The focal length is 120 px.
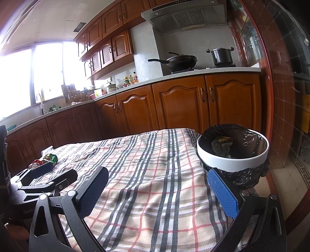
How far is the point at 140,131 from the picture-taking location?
1.229 metres

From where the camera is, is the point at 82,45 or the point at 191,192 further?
the point at 82,45

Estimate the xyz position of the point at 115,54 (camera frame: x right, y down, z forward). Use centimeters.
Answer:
(-57.1, -107.6, 130.7)

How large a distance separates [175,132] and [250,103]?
70.0 cm

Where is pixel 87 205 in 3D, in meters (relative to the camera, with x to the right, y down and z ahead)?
(-0.050, 0.052, 0.064)

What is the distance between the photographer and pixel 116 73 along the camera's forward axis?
1.757 m

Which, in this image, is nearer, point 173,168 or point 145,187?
point 145,187

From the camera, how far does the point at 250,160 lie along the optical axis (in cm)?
17.1

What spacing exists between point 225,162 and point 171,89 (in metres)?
0.833

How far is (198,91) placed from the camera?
83.6cm

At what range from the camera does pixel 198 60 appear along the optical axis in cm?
117.6

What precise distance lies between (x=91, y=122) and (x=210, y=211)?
159.7 centimetres

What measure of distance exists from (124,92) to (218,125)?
3.375 feet

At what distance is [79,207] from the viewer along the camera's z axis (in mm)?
56

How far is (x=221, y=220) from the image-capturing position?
0.368 ft

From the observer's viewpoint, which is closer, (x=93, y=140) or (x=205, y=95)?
(x=205, y=95)

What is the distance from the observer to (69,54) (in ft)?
4.742
